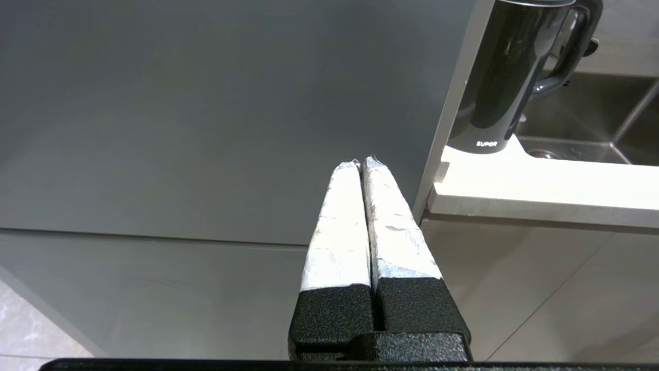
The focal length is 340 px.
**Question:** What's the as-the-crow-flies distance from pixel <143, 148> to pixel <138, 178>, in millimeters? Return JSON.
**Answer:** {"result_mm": 53}

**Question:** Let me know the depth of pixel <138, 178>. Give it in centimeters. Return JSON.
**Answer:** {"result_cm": 43.5}

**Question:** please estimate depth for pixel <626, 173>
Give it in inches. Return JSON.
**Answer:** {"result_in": 21.3}

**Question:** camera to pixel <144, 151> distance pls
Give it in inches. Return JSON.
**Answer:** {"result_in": 16.0}

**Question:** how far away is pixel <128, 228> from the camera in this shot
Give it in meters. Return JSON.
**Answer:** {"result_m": 0.500}

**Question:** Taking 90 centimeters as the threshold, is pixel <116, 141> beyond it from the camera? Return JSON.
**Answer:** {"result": false}

